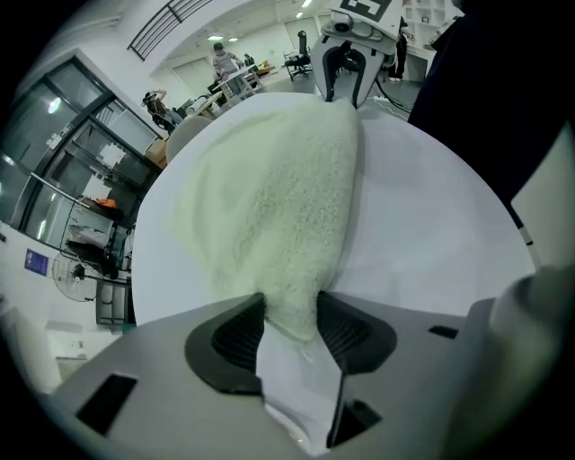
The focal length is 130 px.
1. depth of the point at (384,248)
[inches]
4.2in.
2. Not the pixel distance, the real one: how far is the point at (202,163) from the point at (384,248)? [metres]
0.278m.
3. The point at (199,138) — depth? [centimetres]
34.2cm.
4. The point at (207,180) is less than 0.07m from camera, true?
Nope.
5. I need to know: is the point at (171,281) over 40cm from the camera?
Nope.
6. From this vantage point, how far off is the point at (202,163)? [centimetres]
19.3cm.
